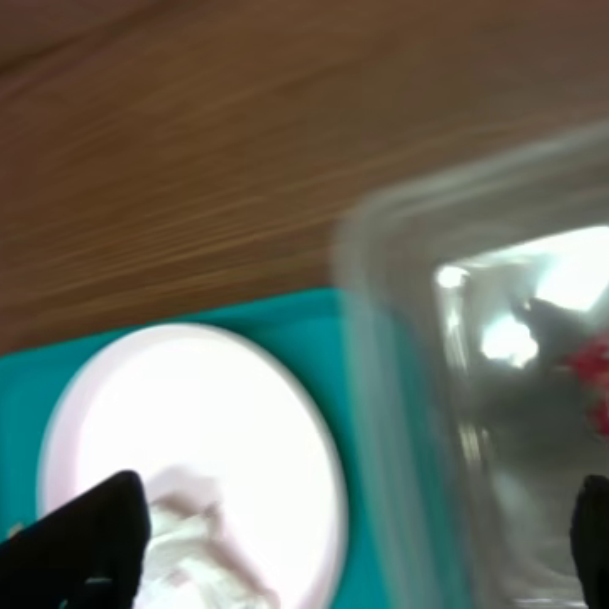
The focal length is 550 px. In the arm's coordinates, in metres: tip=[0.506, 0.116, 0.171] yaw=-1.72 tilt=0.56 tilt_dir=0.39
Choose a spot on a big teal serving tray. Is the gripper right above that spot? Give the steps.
Big teal serving tray: pixel (291, 323)
Spot straight below the gripper: (470, 393)
Gap right in the image ≈ -0.092 m
Gap up in the image ≈ 0.033 m
Image right, in the arm's axes = (cos(yaw), sin(yaw)) = (cos(-1.72), sin(-1.72)) = (-0.149, -0.989)
Image up, in the arm's axes = (-sin(yaw), cos(yaw)) = (0.989, -0.149)
Move = gap right * image right + gap up * image up = -0.092 * (-0.149, -0.989) + 0.033 * (0.989, -0.149) = (0.046, 0.086) m
New position = tip + move = (0.506, 0.116) + (0.046, 0.086) = (0.552, 0.202) m
Distance to move = sqrt(0.046^2 + 0.086^2) = 0.098 m
Lined up (within 0.02 m)? 0.098 >= 0.02, so no
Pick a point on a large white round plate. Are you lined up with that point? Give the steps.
Large white round plate: pixel (186, 411)
Spot straight below the gripper: (470, 393)
Gap right in the image ≈ -0.149 m
Gap up in the image ≈ -0.015 m
Image right, in the arm's axes = (cos(yaw), sin(yaw)) = (cos(-1.72), sin(-1.72)) = (-0.149, -0.989)
Image up, in the arm's axes = (-sin(yaw), cos(yaw)) = (0.989, -0.149)
Move = gap right * image right + gap up * image up = -0.149 * (-0.149, -0.989) + (-0.015) * (0.989, -0.149) = (0.007, 0.150) m
New position = tip + move = (0.506, 0.116) + (0.007, 0.150) = (0.513, 0.266) m
Distance to move = sqrt(0.007^2 + 0.150^2) = 0.150 m
Lined up (within 0.02 m)? 0.150 >= 0.02, so no
